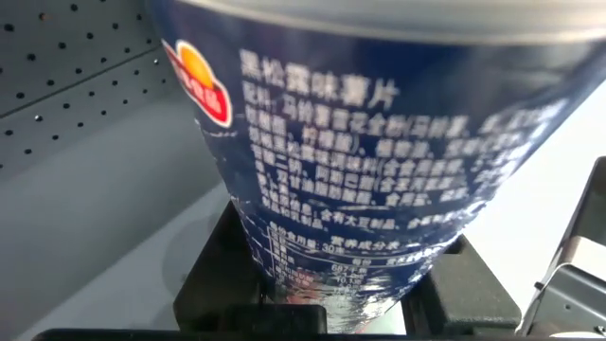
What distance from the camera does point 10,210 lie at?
0.25 metres

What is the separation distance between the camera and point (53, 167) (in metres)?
0.28

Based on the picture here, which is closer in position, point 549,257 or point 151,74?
point 151,74

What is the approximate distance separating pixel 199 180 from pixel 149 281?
0.10 m

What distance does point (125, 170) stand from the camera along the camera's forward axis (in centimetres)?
28.6

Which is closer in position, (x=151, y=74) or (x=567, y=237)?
(x=151, y=74)

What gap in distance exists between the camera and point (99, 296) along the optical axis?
0.723 feet

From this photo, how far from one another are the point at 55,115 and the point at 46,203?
0.270 ft

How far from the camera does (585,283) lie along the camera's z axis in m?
0.38

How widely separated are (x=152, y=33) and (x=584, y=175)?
0.68 metres

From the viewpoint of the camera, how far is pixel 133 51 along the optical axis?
0.31 m

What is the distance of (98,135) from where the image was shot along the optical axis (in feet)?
1.02

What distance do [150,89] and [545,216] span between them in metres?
0.57

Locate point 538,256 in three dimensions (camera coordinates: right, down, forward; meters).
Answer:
(0.325, 0.115, 0.427)

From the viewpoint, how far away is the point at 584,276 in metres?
0.38

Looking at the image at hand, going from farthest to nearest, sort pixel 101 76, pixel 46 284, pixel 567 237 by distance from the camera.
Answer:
pixel 567 237 → pixel 101 76 → pixel 46 284

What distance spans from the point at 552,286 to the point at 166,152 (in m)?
0.49

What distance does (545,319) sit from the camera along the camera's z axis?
396 mm

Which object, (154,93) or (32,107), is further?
(154,93)

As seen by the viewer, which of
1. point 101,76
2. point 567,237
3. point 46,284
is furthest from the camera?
point 567,237

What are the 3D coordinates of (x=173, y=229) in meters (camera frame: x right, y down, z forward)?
(-0.108, 0.047, 0.256)

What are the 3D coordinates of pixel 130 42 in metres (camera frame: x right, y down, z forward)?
(-0.170, -0.128, 0.302)
